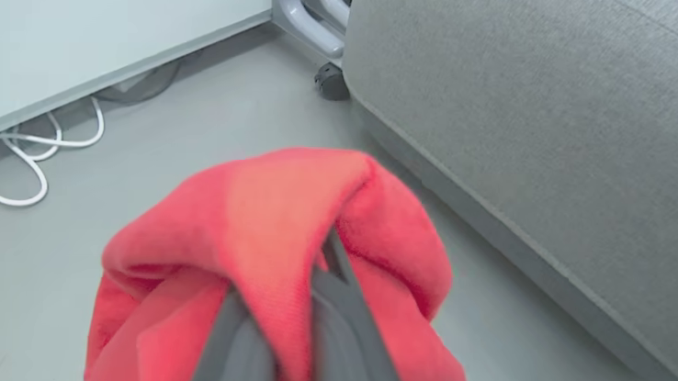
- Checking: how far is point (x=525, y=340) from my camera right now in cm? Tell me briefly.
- 51.1 cm or so.
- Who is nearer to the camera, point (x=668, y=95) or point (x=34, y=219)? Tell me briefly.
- Point (x=668, y=95).
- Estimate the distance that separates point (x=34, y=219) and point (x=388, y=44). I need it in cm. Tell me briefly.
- Roughly 48.9 cm.
